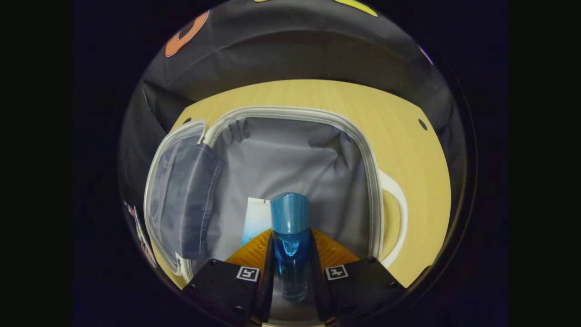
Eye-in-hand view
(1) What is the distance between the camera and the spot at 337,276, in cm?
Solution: 6.2 cm.
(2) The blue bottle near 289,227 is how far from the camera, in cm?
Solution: 11.5 cm.
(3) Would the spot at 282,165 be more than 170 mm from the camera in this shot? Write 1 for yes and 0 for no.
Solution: 1
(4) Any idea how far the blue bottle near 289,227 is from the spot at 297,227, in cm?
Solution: 0.7 cm.
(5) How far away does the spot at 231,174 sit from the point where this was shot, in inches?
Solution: 9.4 in.
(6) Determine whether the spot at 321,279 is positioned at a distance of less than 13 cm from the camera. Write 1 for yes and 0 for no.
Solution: 1
